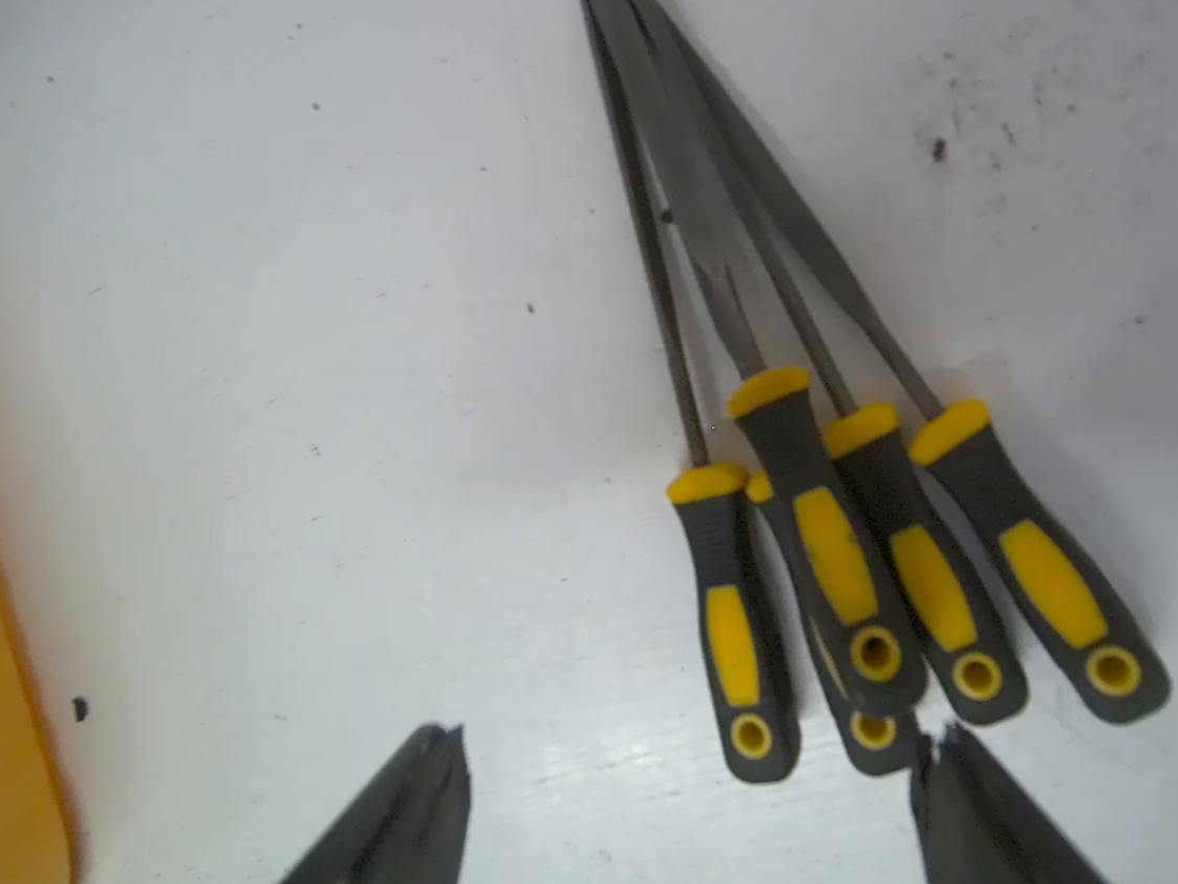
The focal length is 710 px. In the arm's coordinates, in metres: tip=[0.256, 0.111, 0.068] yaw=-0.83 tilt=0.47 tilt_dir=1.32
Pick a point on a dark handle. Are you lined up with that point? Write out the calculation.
Dark handle: pixel (1061, 588)
Where the gripper would land: (741, 619)
Error right in the image ≈ 0.056 m
Error up in the image ≈ 0.012 m
Image right, in the arm's axes = (cos(yaw), sin(yaw)) = (cos(-0.83), sin(-0.83)) = (0.675, -0.738)
Image up, in the arm's axes = (-sin(yaw), cos(yaw)) = (0.738, 0.675)
Move = error right × image right + error up × image up = 0.056 × (0.675, -0.738) + 0.012 × (0.738, 0.675) = (0.047, -0.033) m
Goal = tip + move = (0.256, 0.111) + (0.047, -0.033) = (0.303, 0.078) m
Distance to move = √(0.047² + (-0.033)²) = 0.057 m
Lined up (within 0.02 m)? 0.057 ≥ 0.02, so no
